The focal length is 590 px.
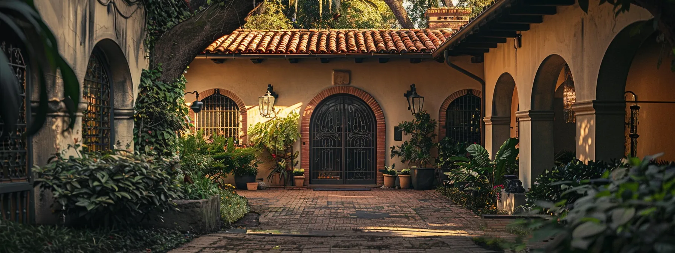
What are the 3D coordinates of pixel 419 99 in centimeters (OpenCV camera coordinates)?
(196, -65, 1417)

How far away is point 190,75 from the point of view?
14.5 m

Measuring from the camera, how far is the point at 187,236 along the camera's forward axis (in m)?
6.70

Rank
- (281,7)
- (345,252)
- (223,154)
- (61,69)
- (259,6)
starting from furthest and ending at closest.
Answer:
(281,7) → (223,154) → (259,6) → (345,252) → (61,69)

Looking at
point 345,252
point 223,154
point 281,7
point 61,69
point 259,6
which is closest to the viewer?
point 61,69

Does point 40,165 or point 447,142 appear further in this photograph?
point 447,142

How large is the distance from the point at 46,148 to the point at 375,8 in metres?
21.0

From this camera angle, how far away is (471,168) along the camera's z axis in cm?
1066

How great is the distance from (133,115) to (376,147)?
7283 millimetres

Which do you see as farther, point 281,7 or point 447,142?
point 281,7

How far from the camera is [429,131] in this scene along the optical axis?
46.8 feet

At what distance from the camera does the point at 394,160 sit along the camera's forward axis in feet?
47.6

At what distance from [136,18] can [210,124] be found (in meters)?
6.22

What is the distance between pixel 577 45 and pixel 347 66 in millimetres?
7744

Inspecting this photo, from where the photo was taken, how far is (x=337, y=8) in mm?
13797

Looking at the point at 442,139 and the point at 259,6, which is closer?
the point at 259,6

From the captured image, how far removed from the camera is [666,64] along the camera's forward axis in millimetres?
8859

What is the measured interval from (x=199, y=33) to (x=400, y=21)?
17.2 m

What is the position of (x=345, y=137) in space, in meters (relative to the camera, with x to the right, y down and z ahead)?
(0.19, 0.29, 14.72)

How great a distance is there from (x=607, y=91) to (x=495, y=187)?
3.48 m

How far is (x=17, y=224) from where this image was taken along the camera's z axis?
203 inches

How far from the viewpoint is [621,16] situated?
6.10m

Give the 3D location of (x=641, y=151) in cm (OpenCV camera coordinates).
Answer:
(518, 42, 1007)
